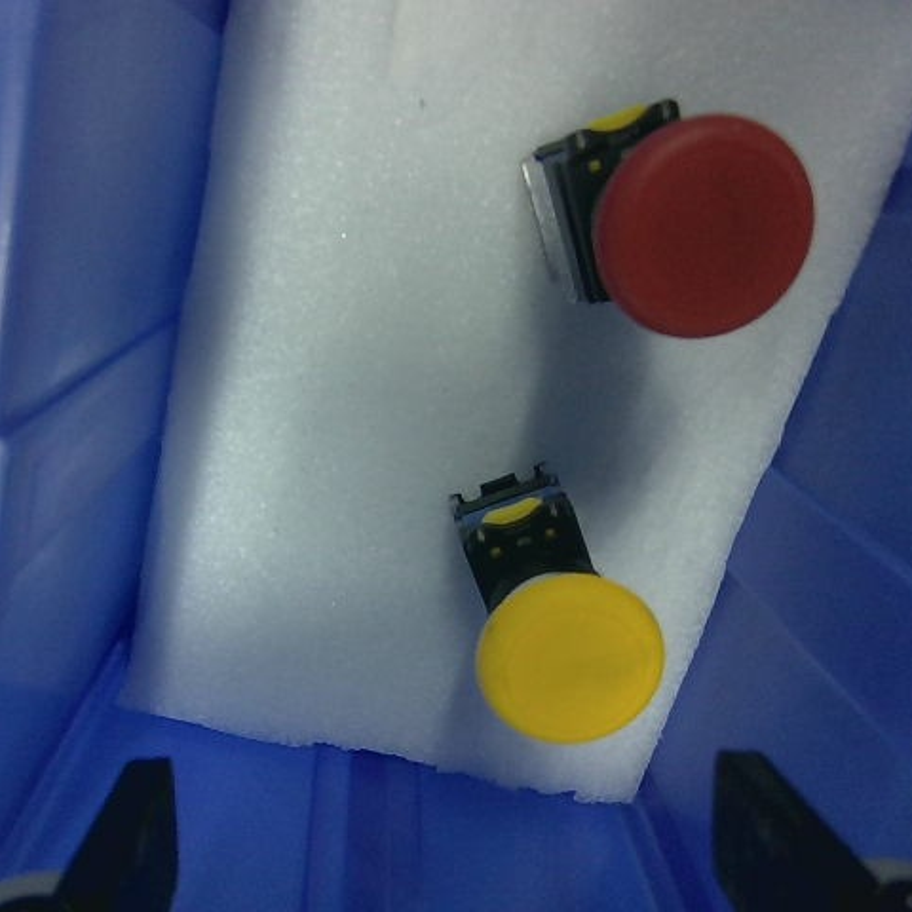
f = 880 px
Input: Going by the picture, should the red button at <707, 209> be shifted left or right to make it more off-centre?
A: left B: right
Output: B
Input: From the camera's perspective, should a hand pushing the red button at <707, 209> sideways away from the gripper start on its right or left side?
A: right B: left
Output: B
